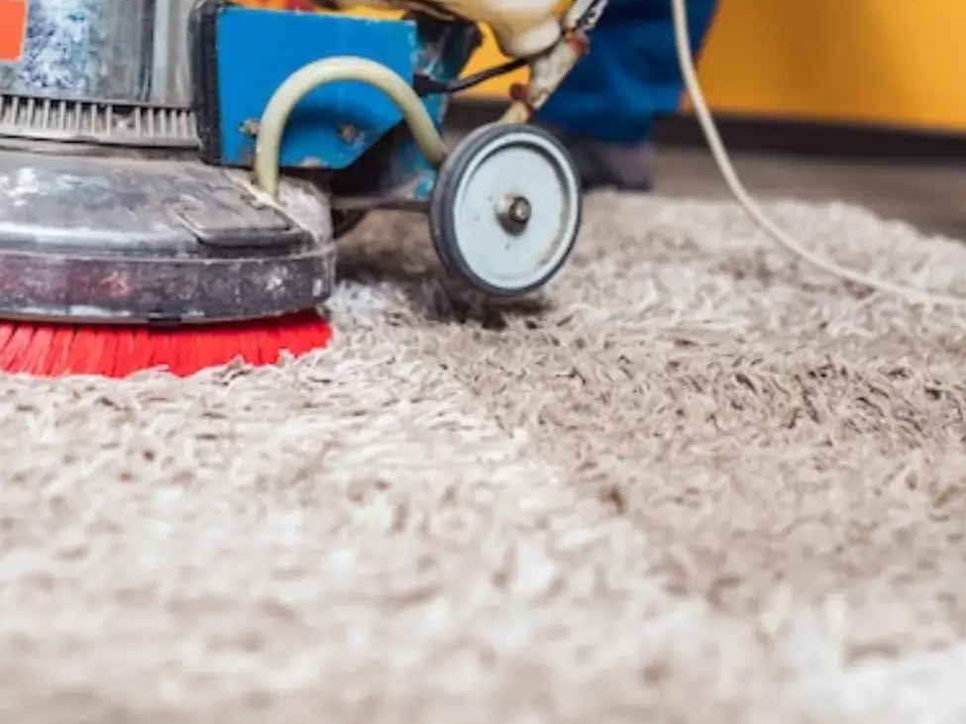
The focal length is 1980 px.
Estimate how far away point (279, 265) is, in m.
1.434
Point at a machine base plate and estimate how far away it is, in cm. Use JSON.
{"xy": [34, 234], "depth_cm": 132.7}
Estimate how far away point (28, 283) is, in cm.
133.1
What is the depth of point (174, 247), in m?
1.361
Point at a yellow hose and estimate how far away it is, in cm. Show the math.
Pixel: (323, 79)
Opposite edges: (260, 127), (416, 94)
Size in pixels = √((416 − 260)² + (127 − 94)²) = 159 px
Actual size ≈ 12.1 cm
Distance = focal length × actual size ÷ size in pixels = 1980 × 12.1 ÷ 159 = 150.7 cm
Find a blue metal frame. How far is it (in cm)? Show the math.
Pixel: (332, 104)
Opposite edges: (212, 96), (469, 56)
Size in pixels = √((469 − 212)² + (96 − 56)²) = 260 px
Actual size ≈ 20.6 cm
Distance = focal length × actual size ÷ size in pixels = 1980 × 20.6 ÷ 260 = 156.9 cm
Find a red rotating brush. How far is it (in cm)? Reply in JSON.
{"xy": [20, 340], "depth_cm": 135.5}
